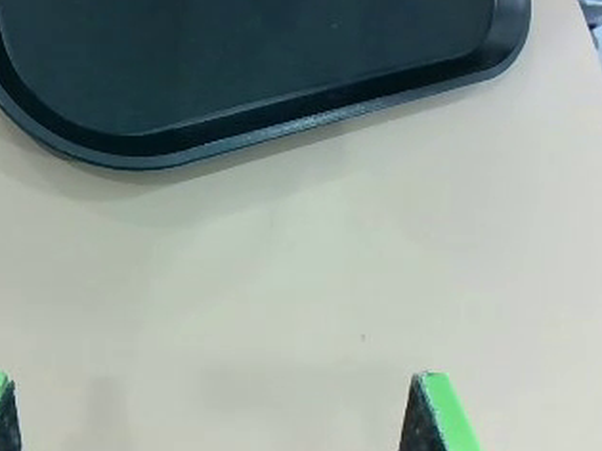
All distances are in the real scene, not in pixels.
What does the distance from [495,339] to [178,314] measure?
0.489 feet

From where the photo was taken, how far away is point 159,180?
0.240m

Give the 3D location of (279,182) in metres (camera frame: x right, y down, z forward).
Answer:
(-0.008, -0.016, 0.263)

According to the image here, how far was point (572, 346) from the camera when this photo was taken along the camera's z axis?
12.95 inches

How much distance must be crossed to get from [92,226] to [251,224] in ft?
0.194

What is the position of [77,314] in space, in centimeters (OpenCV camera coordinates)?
(-7.5, 3.1, 22.5)

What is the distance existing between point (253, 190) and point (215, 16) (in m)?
0.068

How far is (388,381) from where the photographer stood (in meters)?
0.277

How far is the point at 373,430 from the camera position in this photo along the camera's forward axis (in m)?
0.272

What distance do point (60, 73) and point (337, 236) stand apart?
12.2 cm

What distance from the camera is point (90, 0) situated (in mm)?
231

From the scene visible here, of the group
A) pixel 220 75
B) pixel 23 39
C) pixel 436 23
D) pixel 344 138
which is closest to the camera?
pixel 23 39

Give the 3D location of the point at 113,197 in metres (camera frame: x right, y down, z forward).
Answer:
(-0.065, -0.009, 0.233)

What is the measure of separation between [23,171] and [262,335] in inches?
4.13

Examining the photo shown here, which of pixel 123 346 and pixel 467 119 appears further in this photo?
pixel 467 119

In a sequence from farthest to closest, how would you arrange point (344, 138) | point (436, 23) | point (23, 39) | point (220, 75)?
1. point (436, 23)
2. point (344, 138)
3. point (220, 75)
4. point (23, 39)

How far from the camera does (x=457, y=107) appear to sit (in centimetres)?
30.8

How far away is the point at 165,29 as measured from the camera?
0.796ft

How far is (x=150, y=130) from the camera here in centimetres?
23.6

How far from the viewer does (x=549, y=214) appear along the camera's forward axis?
329 mm

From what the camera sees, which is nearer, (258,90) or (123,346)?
(123,346)

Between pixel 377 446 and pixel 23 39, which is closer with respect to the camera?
pixel 23 39

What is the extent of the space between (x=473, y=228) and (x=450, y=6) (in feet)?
0.340
